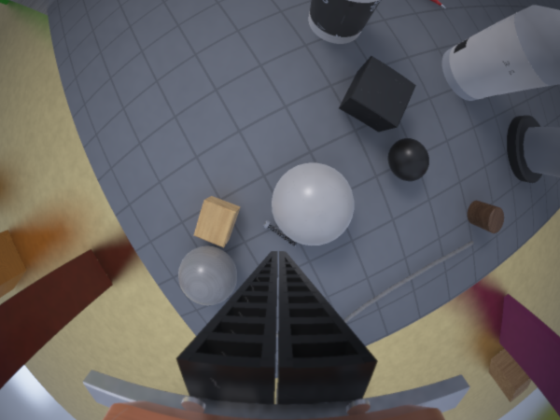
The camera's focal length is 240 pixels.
Is the gripper pointing at the block at x=217, y=220 tightly enough, meaning within 2 cm? Answer in JSON.
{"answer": false}
In this wrist-cam shot, should you move up or down to point straight at the ball at x=207, y=275? Answer in JSON.
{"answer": "down"}
Is the bolt at x=279, y=233 still farther away than 20 cm along the line the tool tip is pointing? Answer in JSON.
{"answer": false}
how far till the fingertips are even with the block at x=217, y=220
I need it in cm. Answer in JSON.
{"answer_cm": 8.0}
Measure how far the ball at x=408, y=160 is from the gripper's fingertips. I need it in cm. Answer in JSON.
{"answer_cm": 14.0}
